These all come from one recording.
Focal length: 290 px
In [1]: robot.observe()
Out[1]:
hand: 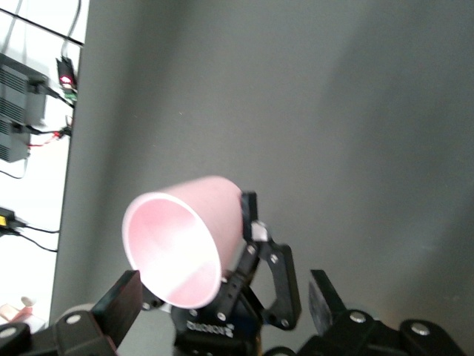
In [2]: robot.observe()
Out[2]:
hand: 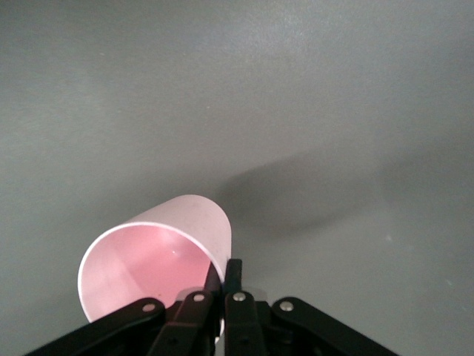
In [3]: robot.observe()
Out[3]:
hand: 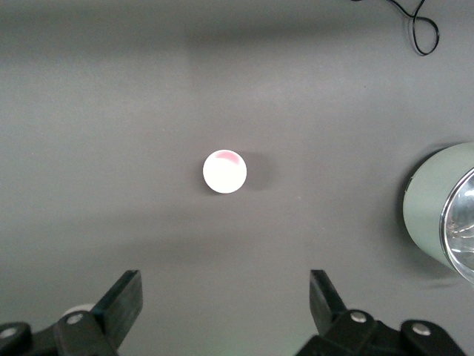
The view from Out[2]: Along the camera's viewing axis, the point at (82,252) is 0.274 metres out.
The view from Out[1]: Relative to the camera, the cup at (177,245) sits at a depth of 0.259 metres.
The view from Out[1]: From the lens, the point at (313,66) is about 0.527 metres away.
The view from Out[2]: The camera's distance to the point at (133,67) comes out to 0.233 metres.
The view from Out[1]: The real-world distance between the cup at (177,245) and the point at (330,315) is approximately 0.172 metres.
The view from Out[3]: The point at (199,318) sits 0.654 metres from the camera.
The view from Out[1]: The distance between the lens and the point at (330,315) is 0.113 metres.
